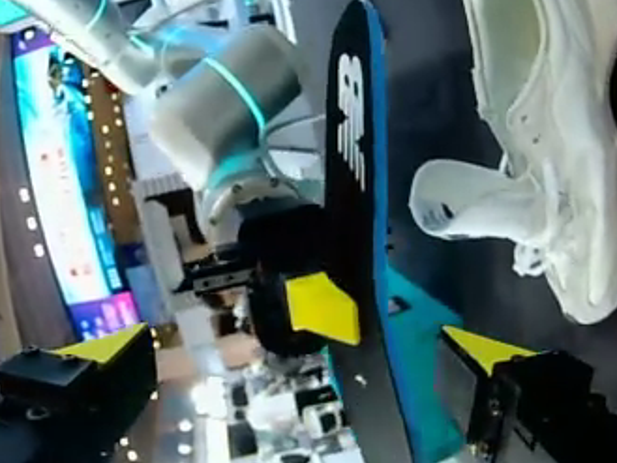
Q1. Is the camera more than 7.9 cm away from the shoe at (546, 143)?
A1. Yep.

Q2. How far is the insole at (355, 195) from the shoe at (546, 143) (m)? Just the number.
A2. 0.126

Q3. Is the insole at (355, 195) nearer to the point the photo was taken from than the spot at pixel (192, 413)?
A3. Yep.

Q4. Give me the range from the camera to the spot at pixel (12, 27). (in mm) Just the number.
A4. 1128

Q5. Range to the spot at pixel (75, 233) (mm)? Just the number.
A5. 6065

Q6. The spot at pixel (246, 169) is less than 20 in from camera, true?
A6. Yep.

